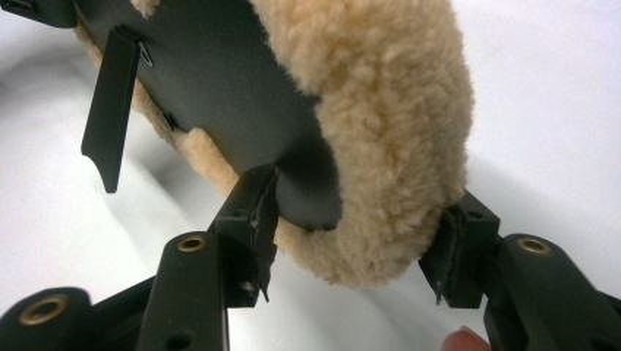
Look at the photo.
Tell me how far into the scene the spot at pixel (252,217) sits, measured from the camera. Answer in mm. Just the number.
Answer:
72
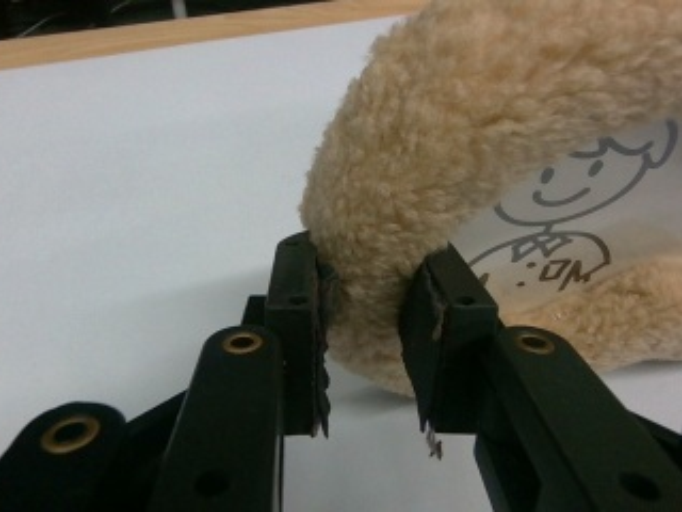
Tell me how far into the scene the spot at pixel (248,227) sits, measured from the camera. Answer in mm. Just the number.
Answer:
209
